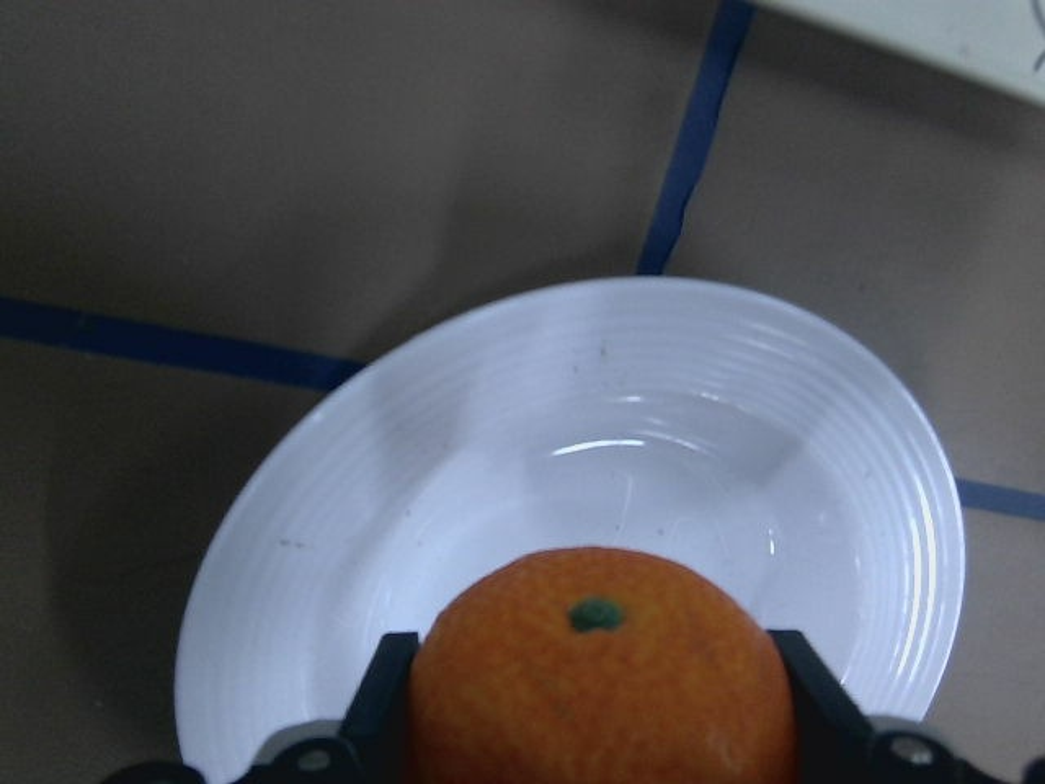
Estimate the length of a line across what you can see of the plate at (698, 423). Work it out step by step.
Physical size ≈ 19.7 cm
Edge pixels: (209, 548), (952, 481)
Size in the image = √((952 − 209)² + (548 − 481)²) = 746 px
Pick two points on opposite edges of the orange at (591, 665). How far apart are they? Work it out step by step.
Physical size ≈ 6.5 cm
Edge pixels: (413, 665), (782, 665)
Size in the image = 782 − 413 = 369 px
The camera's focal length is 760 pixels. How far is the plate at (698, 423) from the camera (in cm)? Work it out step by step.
Depth = focal length × physical size / size in the image = 760 × 19.7 / 746 = 20.1 cm
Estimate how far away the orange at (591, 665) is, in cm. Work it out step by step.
Depth = focal length × physical size / size in the image = 760 × 6.5 / 369 = 13.4 cm
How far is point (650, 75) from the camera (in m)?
0.20
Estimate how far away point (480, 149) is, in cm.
19.2
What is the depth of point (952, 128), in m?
0.22
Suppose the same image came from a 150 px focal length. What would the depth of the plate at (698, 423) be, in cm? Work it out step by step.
Depth = focal length × physical size / size in the image = 150 × 19.7 / 746 = 4.0 cm
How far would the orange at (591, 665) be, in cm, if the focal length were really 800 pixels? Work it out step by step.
Depth = focal length × physical size / size in the image = 800 × 6.5 / 369 = 14.1 cm
